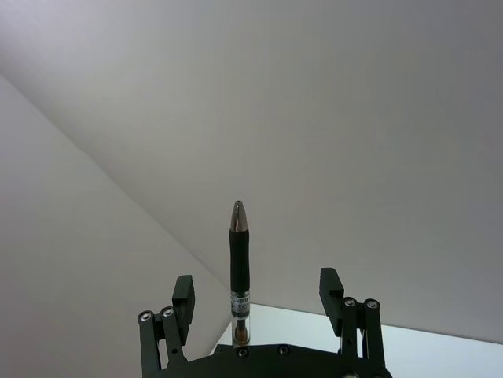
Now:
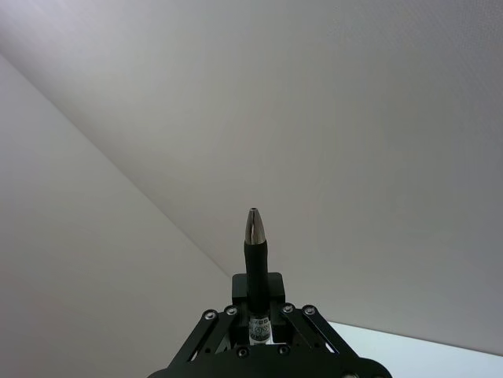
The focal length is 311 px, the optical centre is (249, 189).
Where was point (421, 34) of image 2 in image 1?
[390, 46]
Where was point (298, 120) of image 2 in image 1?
[279, 121]
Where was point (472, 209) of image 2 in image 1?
[437, 204]
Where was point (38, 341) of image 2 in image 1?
[17, 342]
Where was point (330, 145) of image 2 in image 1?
[309, 145]
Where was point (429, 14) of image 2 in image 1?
[397, 29]
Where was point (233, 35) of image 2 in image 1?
[218, 39]
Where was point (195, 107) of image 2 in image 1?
[179, 106]
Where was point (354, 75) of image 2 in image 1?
[331, 80]
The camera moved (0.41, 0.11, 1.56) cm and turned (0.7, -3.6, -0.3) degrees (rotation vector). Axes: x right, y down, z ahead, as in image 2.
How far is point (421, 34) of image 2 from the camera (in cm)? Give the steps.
Same point in image 1: (390, 46)
Lens distortion: small
With the camera's turn undone = (390, 46) rotated by (-0.7, 3.6, 0.3) degrees = (414, 47)
Parallax in y = 47 - 34 = 13 px
Pixels from centre = 47 - 189 = -142 px
Depth = (focal length * move down - pixels from centre * move ahead) / parallax = (311 * 0.11 - (-142) * 1.56) / 13 = (34.21 - (-221.52)) / 13 = 255.73 / 13 = 19.7 cm
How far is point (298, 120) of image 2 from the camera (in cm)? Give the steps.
Same point in image 1: (279, 121)
Lens distortion: small
With the camera's turn undone = (279, 121) rotated by (-0.7, 3.6, 0.3) degrees = (299, 125)
Parallax in y = 125 - 120 = 5 px, too small to triangulate
Depth ~ 31.7 cm
